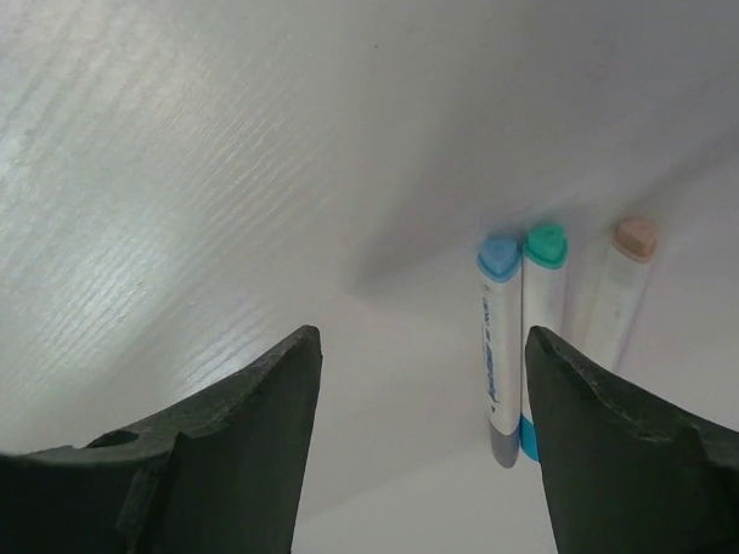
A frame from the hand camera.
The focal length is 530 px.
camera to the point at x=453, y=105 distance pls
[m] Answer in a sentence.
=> The range from the camera to the point at x=453, y=105 is 0.120 m.
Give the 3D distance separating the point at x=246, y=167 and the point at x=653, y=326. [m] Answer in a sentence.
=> The estimated distance from the point at x=653, y=326 to the point at x=246, y=167 is 0.142 m.
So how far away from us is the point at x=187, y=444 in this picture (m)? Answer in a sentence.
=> The range from the camera to the point at x=187, y=444 is 0.074 m.
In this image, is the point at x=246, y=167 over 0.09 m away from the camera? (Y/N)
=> Y
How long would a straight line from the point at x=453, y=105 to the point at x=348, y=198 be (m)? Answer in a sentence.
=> A string stretched from the point at x=453, y=105 to the point at x=348, y=198 would measure 0.037 m.
